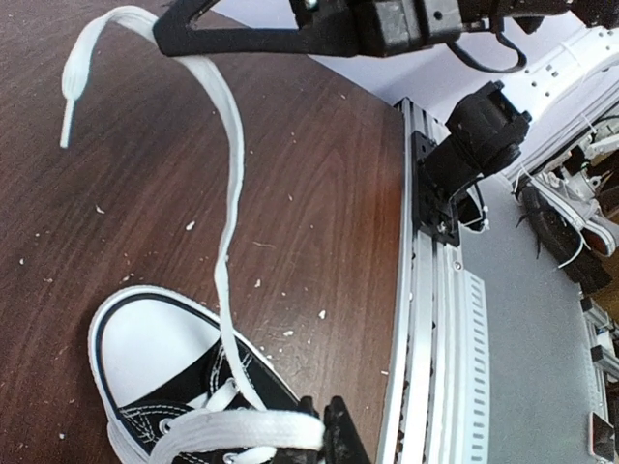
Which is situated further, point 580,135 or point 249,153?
point 580,135

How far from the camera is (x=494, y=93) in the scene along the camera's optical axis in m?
0.289

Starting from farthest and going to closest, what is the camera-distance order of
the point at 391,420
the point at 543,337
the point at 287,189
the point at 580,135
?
1. the point at 580,135
2. the point at 543,337
3. the point at 287,189
4. the point at 391,420

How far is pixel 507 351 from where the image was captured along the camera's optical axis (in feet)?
1.045

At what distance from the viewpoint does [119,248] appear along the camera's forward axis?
0.618 ft

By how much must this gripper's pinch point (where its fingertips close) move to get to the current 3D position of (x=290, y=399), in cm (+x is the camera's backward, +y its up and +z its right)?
(-7.7, -3.7, -1.7)

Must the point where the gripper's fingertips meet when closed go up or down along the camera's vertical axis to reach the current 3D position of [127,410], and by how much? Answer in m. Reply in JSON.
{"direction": "down", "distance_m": 0.025}

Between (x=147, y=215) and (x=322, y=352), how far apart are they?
15.9 cm

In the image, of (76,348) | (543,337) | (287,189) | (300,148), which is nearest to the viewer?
(76,348)

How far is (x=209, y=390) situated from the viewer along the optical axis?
142 millimetres

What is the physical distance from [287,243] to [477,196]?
13.24 inches

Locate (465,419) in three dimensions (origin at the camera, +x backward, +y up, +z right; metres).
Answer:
(-0.245, -0.161, 0.134)

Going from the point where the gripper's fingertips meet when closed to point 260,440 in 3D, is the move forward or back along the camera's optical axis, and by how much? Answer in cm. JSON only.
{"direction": "back", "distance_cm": 2.3}

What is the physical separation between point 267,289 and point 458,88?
50.5 cm

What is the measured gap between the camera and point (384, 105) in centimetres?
47.5

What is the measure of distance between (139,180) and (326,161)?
0.611 ft

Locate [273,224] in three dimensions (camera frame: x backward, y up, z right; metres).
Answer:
(-0.259, 0.014, -0.036)

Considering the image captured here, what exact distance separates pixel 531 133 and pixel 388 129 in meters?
0.333

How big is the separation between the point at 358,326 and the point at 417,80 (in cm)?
45.5

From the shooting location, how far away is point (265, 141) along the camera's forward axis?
304mm

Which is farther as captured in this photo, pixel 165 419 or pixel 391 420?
pixel 391 420

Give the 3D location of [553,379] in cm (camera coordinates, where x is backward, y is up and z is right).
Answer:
(-34.4, -19.1, 32.8)

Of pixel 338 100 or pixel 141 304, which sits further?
pixel 338 100

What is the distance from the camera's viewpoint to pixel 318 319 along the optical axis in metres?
0.235

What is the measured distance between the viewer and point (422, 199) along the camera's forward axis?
364 millimetres

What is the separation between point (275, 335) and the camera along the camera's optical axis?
8.39 inches

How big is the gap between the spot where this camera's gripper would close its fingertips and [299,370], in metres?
0.120
